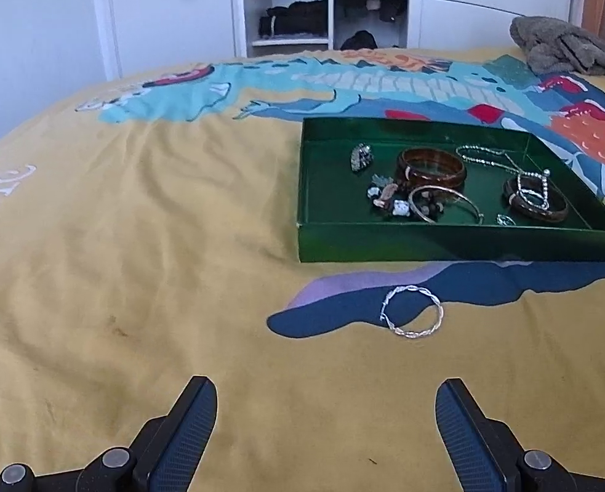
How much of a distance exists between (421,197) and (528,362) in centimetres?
18.6

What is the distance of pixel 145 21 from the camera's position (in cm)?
194.8

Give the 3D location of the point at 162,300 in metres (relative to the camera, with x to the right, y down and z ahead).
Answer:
(-0.101, 0.038, 0.258)

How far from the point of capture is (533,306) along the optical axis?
23.3 cm

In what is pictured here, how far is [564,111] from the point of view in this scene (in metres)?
0.57

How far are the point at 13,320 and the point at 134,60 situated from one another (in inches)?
96.41

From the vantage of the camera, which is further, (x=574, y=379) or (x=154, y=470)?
(x=574, y=379)

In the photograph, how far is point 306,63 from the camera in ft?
2.86

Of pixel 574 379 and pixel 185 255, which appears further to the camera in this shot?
pixel 185 255

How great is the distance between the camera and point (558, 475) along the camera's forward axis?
0.182 feet

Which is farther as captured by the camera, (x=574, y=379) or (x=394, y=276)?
(x=394, y=276)

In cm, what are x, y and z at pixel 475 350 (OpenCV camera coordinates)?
(10.6, 6.3, 20.9)

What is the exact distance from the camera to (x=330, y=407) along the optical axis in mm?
191

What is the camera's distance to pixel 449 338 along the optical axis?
0.22 metres

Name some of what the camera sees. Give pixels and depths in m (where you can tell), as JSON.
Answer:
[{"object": "twisted silver bracelet", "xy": [412, 311]}, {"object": "bed", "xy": [72, 244], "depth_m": 0.311}]

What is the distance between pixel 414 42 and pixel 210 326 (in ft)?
5.17

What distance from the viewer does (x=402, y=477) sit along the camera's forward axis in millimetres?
154

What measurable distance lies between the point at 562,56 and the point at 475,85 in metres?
0.28
